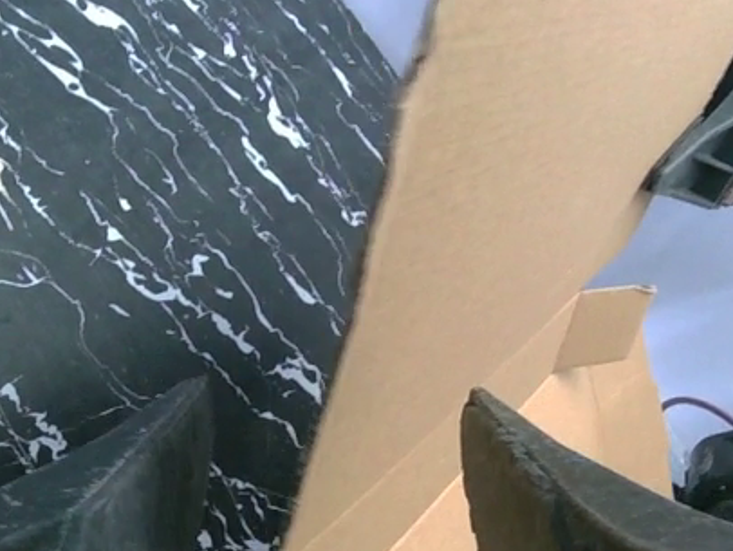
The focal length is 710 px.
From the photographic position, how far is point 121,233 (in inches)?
13.18

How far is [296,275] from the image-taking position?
43.0cm

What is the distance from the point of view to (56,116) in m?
0.335

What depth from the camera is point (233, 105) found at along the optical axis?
0.455 metres

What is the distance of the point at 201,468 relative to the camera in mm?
138

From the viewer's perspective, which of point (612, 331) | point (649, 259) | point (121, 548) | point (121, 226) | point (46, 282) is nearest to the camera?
point (121, 548)

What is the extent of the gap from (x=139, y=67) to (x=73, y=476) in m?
0.352

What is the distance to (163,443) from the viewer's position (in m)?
0.106

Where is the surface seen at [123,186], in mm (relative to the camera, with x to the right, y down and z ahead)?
(-121, -44, 349)

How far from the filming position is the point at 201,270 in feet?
1.202

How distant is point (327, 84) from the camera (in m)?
0.573

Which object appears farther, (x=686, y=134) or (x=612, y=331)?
(x=612, y=331)

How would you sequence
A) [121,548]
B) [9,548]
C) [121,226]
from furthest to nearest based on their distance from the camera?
1. [121,226]
2. [121,548]
3. [9,548]

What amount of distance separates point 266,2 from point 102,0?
17.7 centimetres

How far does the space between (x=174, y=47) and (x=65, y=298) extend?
20.3cm

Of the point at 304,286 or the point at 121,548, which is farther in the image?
the point at 304,286

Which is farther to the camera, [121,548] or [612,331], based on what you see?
[612,331]

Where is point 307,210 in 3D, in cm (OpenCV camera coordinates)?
(-3.9, -4.3, 47.1)

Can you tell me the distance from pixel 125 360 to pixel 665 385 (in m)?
0.765

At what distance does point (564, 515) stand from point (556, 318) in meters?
0.295

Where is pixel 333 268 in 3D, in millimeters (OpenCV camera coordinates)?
(-22, -4, 465)

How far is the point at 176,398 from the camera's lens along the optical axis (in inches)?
5.14

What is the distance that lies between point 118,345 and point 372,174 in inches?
12.09
